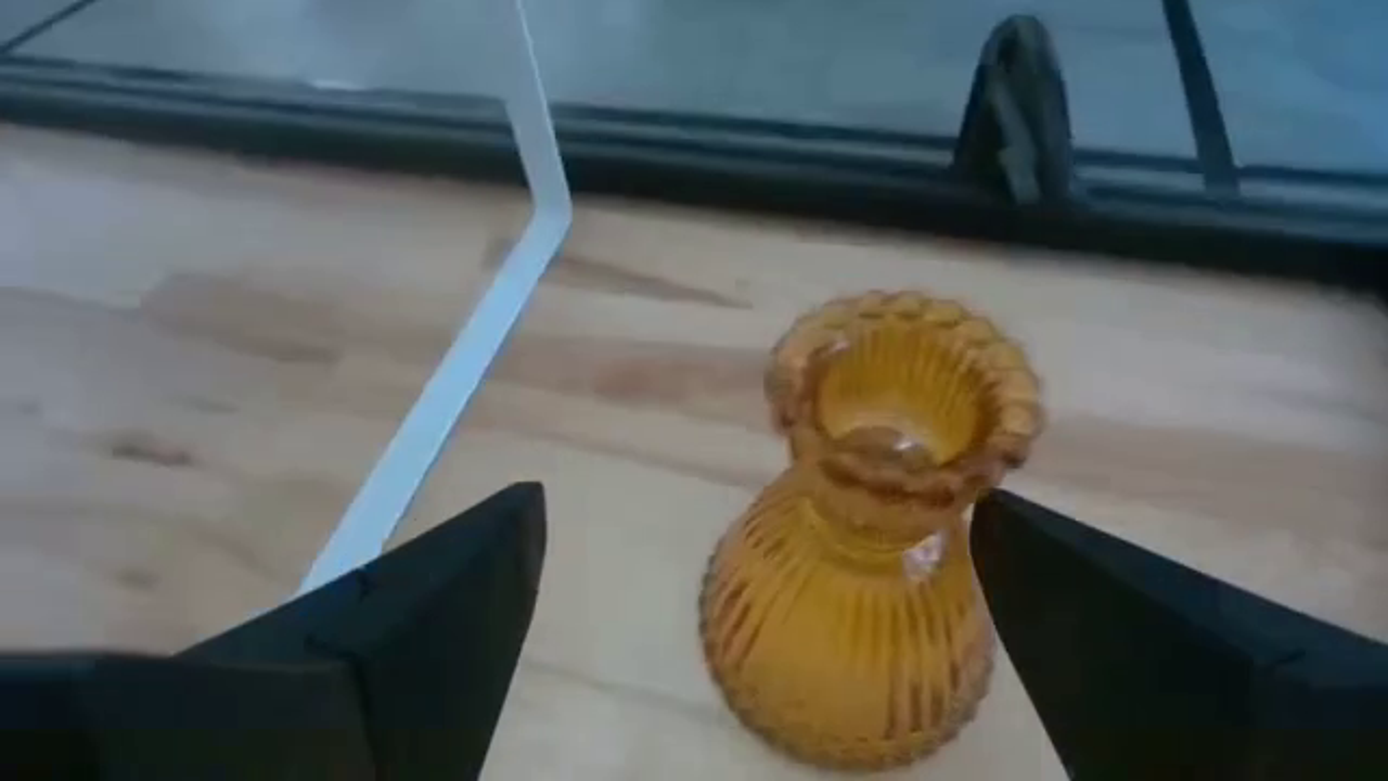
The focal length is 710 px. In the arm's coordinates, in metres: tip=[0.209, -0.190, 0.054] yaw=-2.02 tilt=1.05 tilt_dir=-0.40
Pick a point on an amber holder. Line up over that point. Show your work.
Amber holder: pixel (872, 532)
Going straight down, the gripper lands at: (767, 620)
Gap right in the image ≈ 0.016 m
Gap up in the image ≈ -0.003 m
Image right, in the arm's axes = (cos(yaw), sin(yaw)) = (cos(-2.02), sin(-2.02)) = (-0.434, -0.901)
Image up, in the arm's axes = (-sin(yaw), cos(yaw)) = (0.901, -0.434)
Move = gap right × image right + gap up × image up = 0.016 × (-0.434, -0.901) + (-0.003) × (0.901, -0.434) = (-0.010, -0.013) m
Goal = tip + move = (0.209, -0.190) + (-0.010, -0.013) = (0.199, -0.203) m
Length of the move = √((-0.010)² + (-0.013)²) = 0.016 m
Lined up before moving (within 0.02 m)? 0.016 < 0.02, so yes
